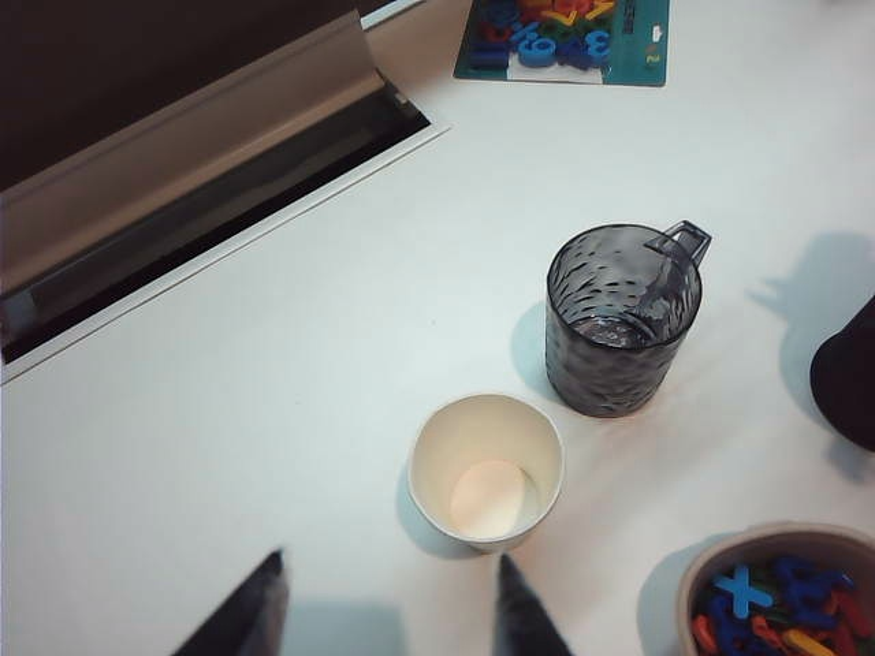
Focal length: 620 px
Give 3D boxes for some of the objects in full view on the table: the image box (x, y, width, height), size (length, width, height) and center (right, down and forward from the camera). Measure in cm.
white cup: [407, 395, 158, 157], [7.1, 6.8, 8.0], [2.8, 8.3, 33.3] cm
gray transparent mug: [546, 221, 165, 196], [9.4, 7.7, 9.8], [10.3, -0.5, 36.0] cm

